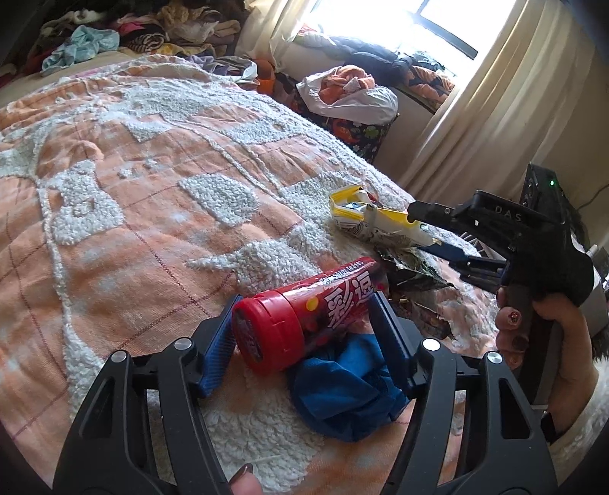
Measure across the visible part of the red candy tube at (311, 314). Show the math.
Physical size ≈ 3.1 cm
Edges: (299, 281), (322, 345)
Size in the image = √((322 - 299)² + (345 - 281)²) = 68 px
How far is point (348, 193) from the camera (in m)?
0.198
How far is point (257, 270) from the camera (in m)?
0.127
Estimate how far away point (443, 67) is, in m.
0.975
